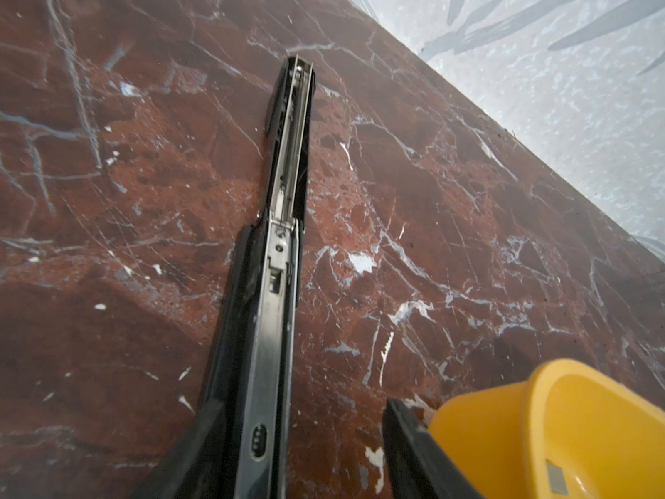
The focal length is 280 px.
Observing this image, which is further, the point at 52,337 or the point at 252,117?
the point at 252,117

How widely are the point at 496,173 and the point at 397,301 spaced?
26.6cm

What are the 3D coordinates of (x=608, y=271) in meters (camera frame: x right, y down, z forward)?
(0.350, 0.027, 0.403)

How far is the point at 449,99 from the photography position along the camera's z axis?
405 millimetres

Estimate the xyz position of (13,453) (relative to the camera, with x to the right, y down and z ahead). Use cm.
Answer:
(-10.0, 6.0, 7.7)

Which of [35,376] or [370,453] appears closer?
[35,376]

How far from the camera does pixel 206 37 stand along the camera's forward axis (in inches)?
8.25

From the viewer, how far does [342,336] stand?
156 mm

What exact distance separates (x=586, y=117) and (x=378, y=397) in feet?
1.754

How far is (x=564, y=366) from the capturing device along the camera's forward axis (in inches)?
5.12

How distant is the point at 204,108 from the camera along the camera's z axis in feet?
0.583

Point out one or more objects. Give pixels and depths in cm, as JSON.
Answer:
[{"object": "stapler", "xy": [277, 277], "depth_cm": 12.2}]

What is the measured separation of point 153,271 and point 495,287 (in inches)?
10.15

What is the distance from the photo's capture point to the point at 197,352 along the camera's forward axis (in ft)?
0.380

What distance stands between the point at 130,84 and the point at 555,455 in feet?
1.106

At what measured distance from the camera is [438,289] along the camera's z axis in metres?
0.216

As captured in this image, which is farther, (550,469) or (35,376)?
(550,469)

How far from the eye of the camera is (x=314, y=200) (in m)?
0.191
